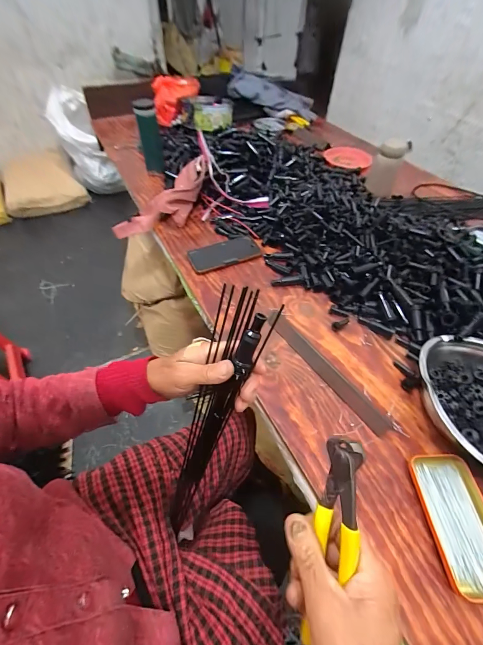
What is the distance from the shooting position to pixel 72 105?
2113 millimetres

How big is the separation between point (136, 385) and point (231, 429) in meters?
0.36

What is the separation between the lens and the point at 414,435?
0.44 m

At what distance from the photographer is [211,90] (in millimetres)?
1280

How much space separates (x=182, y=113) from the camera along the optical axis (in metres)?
1.14

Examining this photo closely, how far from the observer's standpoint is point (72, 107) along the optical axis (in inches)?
83.60

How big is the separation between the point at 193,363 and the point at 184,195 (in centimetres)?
56.5

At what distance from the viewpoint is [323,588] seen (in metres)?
0.20

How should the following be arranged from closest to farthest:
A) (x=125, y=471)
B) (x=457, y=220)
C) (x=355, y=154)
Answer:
(x=125, y=471) < (x=457, y=220) < (x=355, y=154)

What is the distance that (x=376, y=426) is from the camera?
1.451 feet

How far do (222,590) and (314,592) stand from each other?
0.31 metres

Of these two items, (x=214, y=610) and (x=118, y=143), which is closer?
(x=214, y=610)

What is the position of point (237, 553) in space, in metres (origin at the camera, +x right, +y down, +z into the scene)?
(-0.007, 0.380, 0.481)

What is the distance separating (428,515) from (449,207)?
86.5 cm

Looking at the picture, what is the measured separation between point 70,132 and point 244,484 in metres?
2.63

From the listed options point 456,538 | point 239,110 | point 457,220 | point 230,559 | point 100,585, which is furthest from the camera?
point 239,110

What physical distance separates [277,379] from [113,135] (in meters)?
1.28

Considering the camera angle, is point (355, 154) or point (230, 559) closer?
point (230, 559)

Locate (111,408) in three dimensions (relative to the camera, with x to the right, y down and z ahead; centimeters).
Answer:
(-16.8, 11.0, 37.7)

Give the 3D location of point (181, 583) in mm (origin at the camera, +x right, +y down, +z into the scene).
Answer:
(-86, 372, 417)

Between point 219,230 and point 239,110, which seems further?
point 239,110

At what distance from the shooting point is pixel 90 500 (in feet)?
1.54

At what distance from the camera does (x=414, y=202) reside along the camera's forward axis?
868 mm
